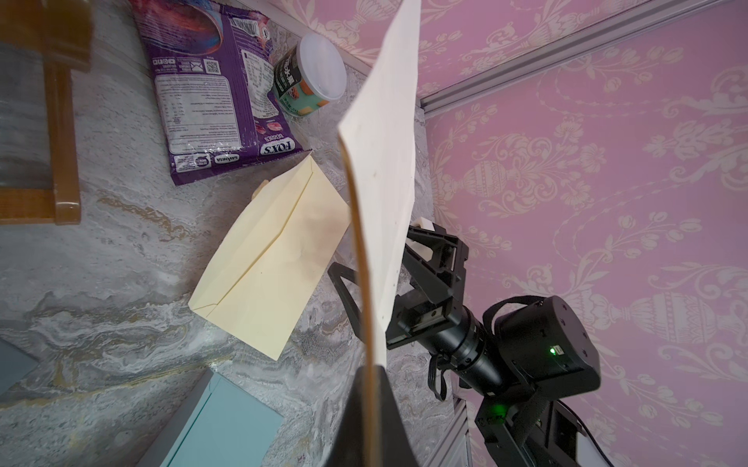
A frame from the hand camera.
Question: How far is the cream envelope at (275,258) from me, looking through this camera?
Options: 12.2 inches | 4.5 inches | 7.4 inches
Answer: 12.2 inches

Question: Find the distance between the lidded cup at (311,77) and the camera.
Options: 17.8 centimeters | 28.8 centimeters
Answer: 28.8 centimeters

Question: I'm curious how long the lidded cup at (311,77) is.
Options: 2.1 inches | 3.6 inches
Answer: 3.6 inches

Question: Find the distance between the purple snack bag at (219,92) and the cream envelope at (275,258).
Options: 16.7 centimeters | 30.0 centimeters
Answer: 16.7 centimeters

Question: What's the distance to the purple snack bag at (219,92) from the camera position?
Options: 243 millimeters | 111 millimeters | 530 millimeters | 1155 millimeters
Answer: 243 millimeters

